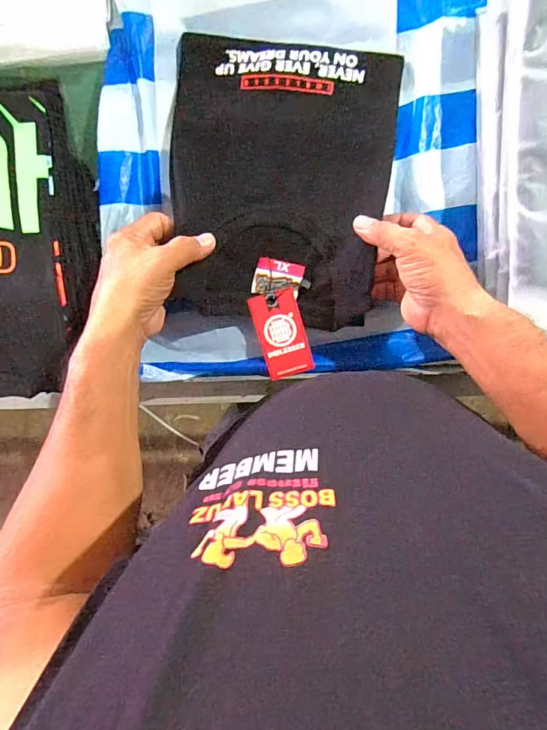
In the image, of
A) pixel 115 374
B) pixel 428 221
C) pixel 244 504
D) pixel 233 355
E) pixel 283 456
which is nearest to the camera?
pixel 244 504

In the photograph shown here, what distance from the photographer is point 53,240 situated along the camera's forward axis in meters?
0.398

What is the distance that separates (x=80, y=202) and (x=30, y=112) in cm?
8.5

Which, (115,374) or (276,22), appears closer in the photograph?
(115,374)

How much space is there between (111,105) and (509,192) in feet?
1.313

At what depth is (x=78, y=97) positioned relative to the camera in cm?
45.1

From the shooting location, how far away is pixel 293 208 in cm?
44.1

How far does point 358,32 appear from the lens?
1.430 ft

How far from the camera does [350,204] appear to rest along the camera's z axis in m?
0.429

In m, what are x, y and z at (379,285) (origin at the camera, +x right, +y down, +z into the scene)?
(0.110, -0.083, 0.445)

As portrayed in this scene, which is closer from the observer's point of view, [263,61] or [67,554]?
[67,554]

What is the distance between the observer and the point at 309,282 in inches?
17.66

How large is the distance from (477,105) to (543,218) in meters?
0.147

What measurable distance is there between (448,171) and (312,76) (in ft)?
0.554

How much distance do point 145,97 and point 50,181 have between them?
0.429ft

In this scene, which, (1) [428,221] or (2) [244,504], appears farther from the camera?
(1) [428,221]

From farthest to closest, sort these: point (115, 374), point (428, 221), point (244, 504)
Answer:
point (428, 221), point (115, 374), point (244, 504)

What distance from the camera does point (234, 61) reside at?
0.433 metres

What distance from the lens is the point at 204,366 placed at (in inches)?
18.50

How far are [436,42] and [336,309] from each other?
283mm

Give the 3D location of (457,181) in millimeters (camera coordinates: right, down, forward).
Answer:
(193, -193, 448)

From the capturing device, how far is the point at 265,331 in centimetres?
45.4

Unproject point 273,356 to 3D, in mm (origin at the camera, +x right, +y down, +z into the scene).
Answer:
(0, -9, 458)
